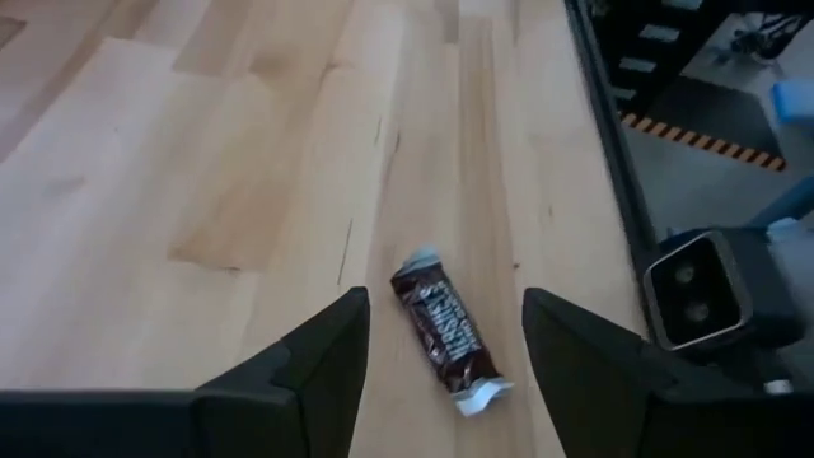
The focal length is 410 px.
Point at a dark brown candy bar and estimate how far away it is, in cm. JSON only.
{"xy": [453, 345], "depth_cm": 17.1}
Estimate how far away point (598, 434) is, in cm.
7.2
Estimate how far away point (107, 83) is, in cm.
23.0
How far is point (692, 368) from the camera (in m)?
0.065
